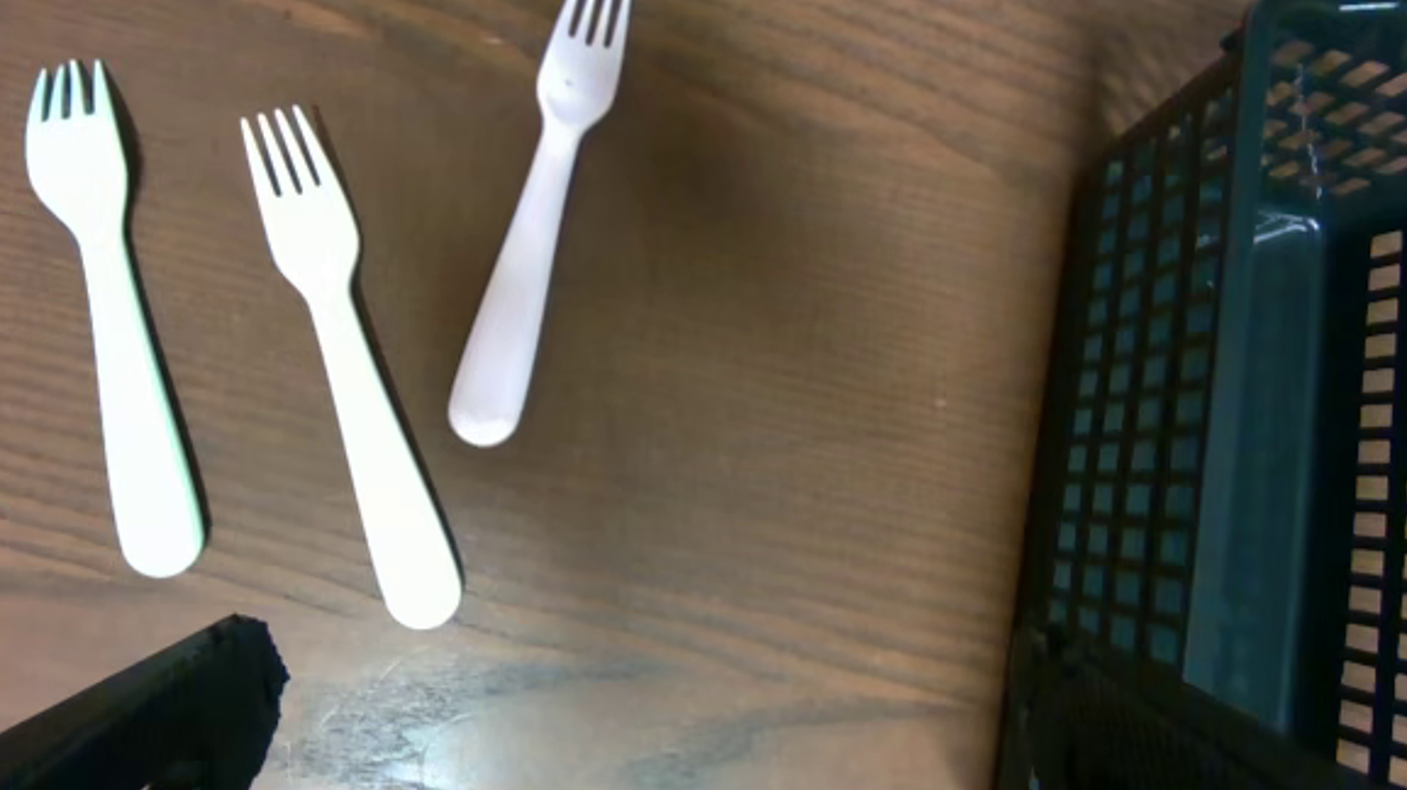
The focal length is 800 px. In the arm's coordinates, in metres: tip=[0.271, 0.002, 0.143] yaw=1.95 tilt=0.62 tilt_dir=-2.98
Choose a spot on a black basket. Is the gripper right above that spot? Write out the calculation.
Black basket: pixel (1222, 535)
Going straight down, the gripper lands at: (561, 559)
Error right in the image ≈ 0.152 m
Error up in the image ≈ 0.012 m
Image right, in the arm's axes = (cos(yaw), sin(yaw)) = (cos(1.95), sin(1.95)) = (-0.370, 0.929)
Image up, in the arm's axes = (-sin(yaw), cos(yaw)) = (-0.929, -0.370)
Move = error right * image right + error up * image up = 0.152 * (-0.370, 0.929) + 0.012 * (-0.929, -0.370) = (-0.067, 0.137) m
Goal = tip + move = (0.271, 0.002) + (-0.067, 0.137) = (0.204, 0.139) m
Length of the move = sqrt((-0.067)^2 + 0.137^2) = 0.153 m
Lined up (within 0.02 m)? 0.153 >= 0.02, so no
